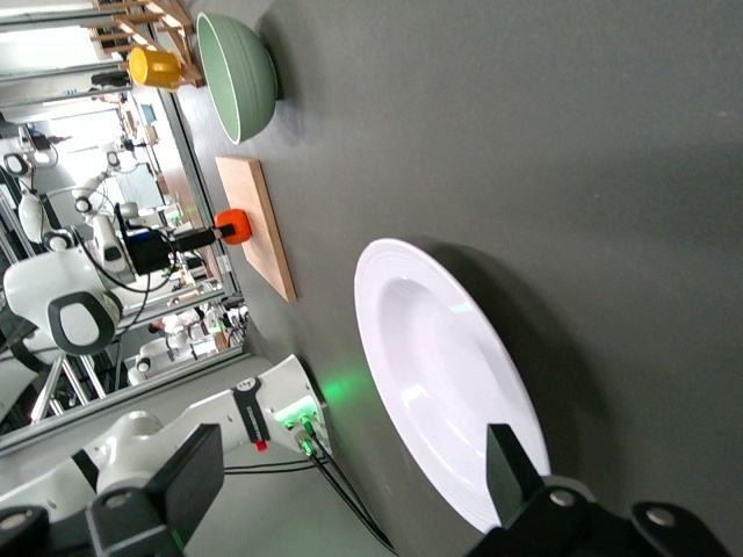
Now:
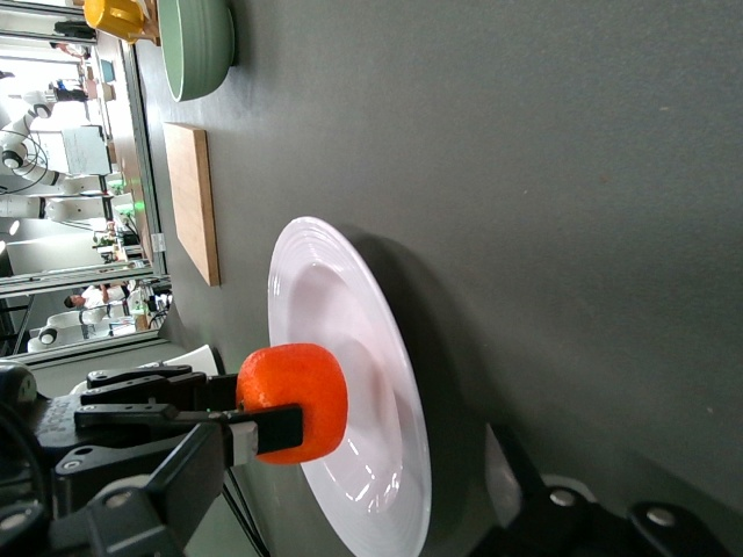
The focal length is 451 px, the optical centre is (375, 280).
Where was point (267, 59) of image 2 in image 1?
[313, 92]
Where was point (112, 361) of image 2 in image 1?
[207, 381]
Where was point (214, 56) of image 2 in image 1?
[262, 96]
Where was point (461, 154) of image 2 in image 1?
[525, 165]
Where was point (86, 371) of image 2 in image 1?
[188, 395]
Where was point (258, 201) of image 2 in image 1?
[324, 220]
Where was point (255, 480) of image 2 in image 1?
[362, 472]
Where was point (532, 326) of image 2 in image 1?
[620, 311]
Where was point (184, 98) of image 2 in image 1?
[242, 139]
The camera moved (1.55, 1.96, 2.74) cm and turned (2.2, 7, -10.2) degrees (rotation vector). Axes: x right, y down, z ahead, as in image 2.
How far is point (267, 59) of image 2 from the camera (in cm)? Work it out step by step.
Same point in image 1: (313, 92)
Lens distortion: small
Corrected for the turn = (313, 92) rotated by (-2.2, -7, 10.2) degrees = (291, 96)
Parallax in y = 96 - 59 = 37 px
Pixels from centre = 96 - 280 = -184 px
Depth = (focal length * move down - pixels from centre * move ahead) / parallax = (451 * 1.96 - (-184) * 2.74) / 37 = (883.96 - (-504.16)) / 37 = 1388.12 / 37 = 37.5 cm
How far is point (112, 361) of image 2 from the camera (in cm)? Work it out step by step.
Same point in image 1: (207, 381)
Lens distortion: small
Corrected for the turn = (207, 381) rotated by (-2.2, -7, 10.2) degrees = (121, 367)
Parallax in x = 121 - 112 = 9 px, too small to triangulate
Estimated depth: about 128.2 cm
